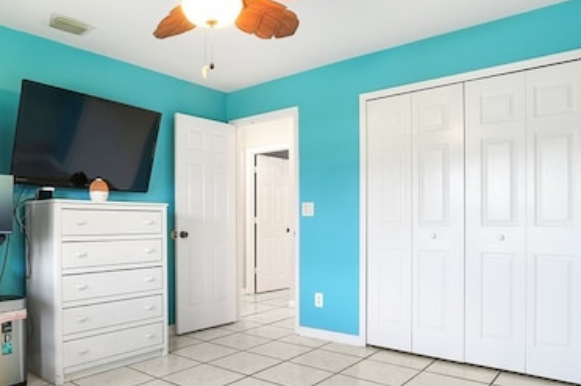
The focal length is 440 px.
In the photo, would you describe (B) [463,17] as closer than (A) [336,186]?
Yes

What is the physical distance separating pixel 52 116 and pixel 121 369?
1.97m

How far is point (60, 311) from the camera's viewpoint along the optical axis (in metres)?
2.79

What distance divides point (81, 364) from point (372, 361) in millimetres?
2208

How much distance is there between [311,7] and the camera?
314cm

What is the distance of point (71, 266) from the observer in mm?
2873

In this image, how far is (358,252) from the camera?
402 centimetres

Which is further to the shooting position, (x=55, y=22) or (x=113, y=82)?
(x=113, y=82)

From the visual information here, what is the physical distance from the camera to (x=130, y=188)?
12.6ft

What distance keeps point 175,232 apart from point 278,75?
6.20ft

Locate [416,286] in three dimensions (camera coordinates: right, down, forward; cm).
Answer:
(101, 78, 373)

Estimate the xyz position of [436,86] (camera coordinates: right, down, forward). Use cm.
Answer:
(113, -83, 373)

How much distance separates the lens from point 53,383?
9.03 ft

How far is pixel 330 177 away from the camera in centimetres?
424

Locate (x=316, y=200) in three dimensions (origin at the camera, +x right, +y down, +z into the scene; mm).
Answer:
(226, 86, 4308)

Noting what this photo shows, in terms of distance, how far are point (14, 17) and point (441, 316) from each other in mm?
3903

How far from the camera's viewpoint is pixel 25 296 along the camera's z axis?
3067 mm

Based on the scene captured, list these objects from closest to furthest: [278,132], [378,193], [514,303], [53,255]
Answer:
[53,255]
[514,303]
[378,193]
[278,132]

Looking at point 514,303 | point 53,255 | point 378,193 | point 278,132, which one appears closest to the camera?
point 53,255

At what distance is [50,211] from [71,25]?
4.57 ft

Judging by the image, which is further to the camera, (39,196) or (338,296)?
(338,296)

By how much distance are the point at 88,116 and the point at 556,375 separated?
3.89 meters

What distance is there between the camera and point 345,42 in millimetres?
3813
